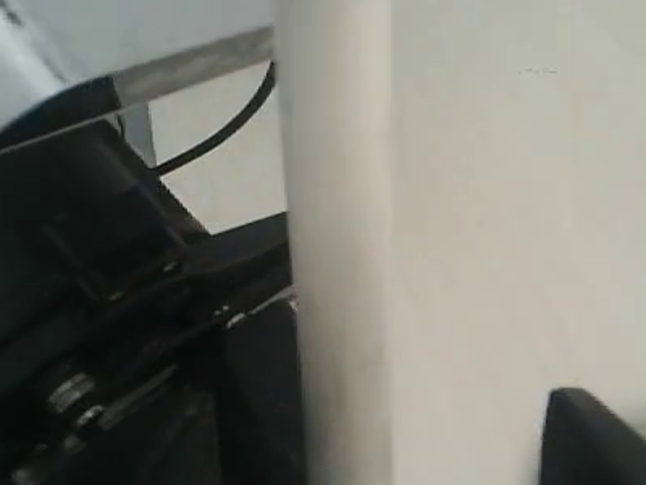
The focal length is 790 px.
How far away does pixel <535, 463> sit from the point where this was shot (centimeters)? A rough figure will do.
The distance from the camera to pixel <535, 463> is 35 centimeters.
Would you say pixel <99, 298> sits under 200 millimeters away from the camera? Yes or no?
yes
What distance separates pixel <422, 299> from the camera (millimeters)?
From where the picture was taken, pixel <422, 299> is about 422 millimeters away.
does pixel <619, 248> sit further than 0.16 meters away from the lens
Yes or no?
yes
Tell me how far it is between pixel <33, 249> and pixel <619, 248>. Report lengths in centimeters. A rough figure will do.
The vector from pixel <33, 249> to pixel <619, 248> has a length of 30 centimeters.
